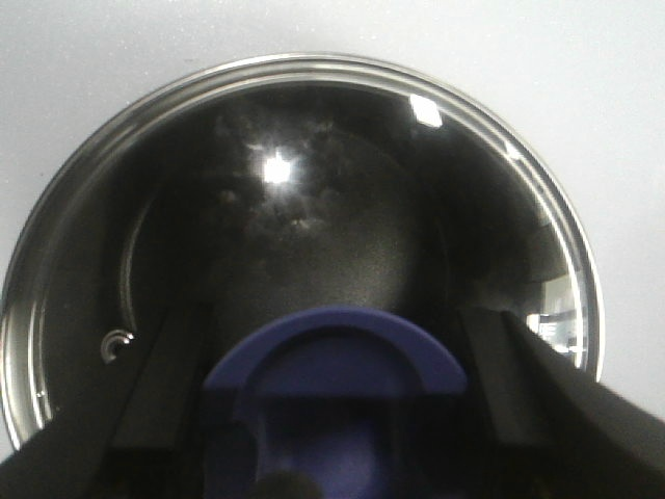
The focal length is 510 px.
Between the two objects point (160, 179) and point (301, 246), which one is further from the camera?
point (301, 246)

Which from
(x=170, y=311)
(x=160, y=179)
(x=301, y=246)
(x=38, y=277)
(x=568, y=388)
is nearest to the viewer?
(x=568, y=388)

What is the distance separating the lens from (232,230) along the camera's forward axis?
0.742 ft

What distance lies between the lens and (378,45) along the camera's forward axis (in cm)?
22.8

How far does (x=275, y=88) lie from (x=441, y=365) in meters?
0.09

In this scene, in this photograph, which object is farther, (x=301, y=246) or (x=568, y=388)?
(x=301, y=246)

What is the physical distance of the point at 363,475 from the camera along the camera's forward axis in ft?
0.31

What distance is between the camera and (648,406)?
0.894 ft

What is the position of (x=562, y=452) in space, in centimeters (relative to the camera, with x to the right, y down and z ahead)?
(3.5, 3.5, 7.9)

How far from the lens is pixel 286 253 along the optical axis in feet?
0.76

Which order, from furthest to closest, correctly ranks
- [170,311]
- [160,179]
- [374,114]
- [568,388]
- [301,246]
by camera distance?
[301,246] → [160,179] → [374,114] → [170,311] → [568,388]

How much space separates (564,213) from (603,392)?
0.08 m

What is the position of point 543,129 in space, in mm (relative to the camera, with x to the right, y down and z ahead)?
(100, -46, 243)

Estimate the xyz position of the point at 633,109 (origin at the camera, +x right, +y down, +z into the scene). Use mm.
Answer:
(144, -56, 247)

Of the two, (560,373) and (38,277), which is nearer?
(560,373)

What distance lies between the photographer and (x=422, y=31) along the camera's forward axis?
0.752 feet

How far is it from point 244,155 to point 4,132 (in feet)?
0.32

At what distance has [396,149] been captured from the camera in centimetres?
20.4

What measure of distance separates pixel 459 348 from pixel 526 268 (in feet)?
0.27

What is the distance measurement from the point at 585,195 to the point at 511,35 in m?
0.09

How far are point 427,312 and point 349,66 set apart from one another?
0.416ft

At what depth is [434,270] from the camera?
0.23 m

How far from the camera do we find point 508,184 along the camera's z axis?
16.0 cm
